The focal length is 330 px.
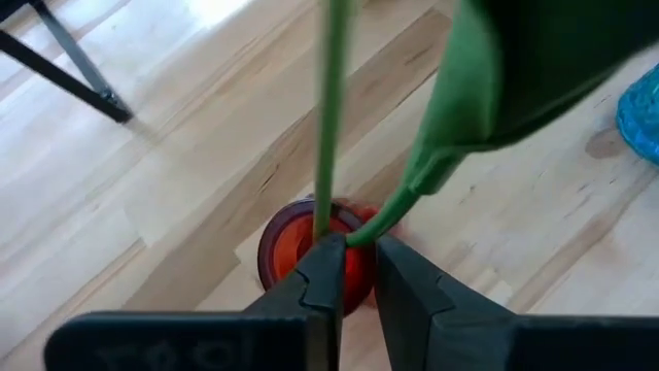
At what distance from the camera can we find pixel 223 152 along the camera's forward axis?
0.756 feet

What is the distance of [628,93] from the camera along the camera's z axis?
0.585 feet

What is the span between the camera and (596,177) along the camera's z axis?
181 millimetres

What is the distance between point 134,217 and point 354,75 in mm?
181

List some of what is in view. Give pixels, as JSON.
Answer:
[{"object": "green stem", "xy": [330, 123]}]

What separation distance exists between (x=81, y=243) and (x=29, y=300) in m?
0.051

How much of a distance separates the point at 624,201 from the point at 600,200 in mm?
11

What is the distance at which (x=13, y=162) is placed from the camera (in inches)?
10.42

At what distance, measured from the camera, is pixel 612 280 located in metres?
0.167

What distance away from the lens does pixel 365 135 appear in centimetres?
21.4

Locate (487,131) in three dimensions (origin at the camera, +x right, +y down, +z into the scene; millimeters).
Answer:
(29, -10, 61)

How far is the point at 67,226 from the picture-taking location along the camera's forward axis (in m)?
0.239

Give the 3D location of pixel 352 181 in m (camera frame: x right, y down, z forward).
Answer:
(0.013, -0.004, 0.207)

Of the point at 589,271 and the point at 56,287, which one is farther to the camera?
the point at 56,287

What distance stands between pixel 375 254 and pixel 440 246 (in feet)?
0.325

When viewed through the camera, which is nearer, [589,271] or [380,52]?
[589,271]

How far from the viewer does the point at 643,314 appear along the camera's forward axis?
0.166m
